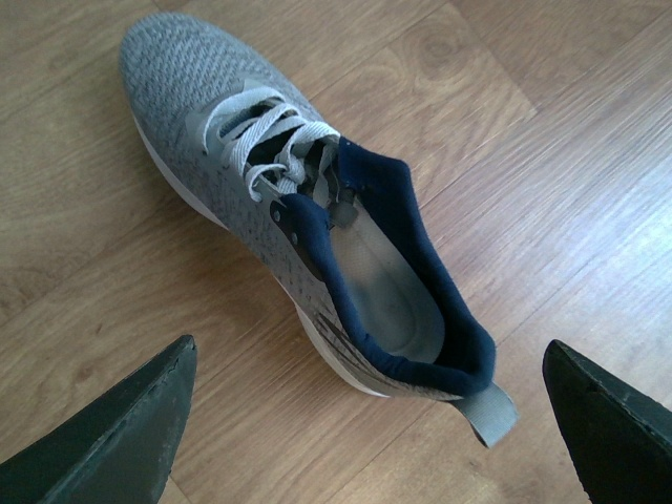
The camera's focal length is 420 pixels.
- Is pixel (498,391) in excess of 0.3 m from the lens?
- No.
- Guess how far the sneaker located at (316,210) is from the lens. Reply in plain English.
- Along the camera's viewing axis, the sneaker located at (316,210) is 0.17 m out.
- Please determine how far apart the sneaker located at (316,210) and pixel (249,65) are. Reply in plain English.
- Straight-line distance, the sneaker located at (316,210) to pixel (249,65): 0.11 m.
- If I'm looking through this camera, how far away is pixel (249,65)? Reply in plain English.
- From the viewpoint of this photo, pixel (249,65) is 0.22 m away.
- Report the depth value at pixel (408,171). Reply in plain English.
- The camera's distance to pixel (408,171) comes out to 0.17 m.
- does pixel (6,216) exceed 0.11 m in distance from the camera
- Yes.
